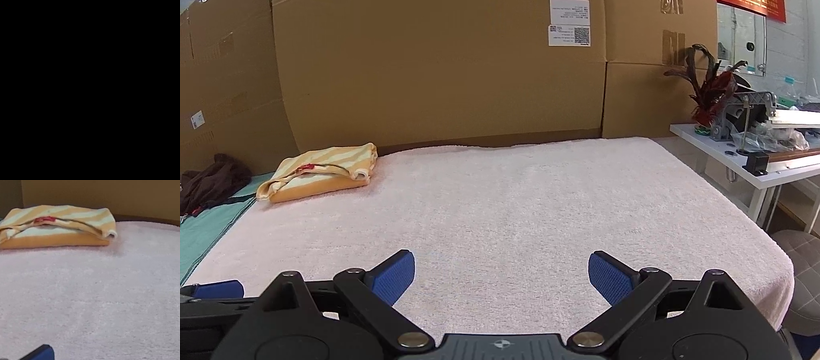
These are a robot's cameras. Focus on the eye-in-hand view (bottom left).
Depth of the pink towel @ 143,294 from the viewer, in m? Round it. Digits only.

0.31

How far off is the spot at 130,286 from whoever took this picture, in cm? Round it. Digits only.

32

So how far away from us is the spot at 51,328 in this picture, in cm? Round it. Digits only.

26

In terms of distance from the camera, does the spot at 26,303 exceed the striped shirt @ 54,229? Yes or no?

No

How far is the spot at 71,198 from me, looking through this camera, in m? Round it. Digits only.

0.53

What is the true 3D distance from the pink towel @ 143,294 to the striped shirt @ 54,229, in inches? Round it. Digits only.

8

